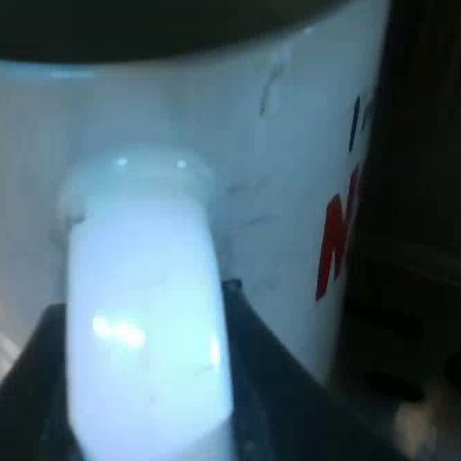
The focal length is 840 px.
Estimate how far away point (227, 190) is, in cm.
11.3
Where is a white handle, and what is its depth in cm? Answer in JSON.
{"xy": [147, 346], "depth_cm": 8.5}
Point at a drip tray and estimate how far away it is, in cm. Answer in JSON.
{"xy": [454, 373], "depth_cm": 17.0}
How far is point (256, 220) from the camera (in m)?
0.12
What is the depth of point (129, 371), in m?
0.08
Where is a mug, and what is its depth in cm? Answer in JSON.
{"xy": [116, 31], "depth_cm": 17.3}
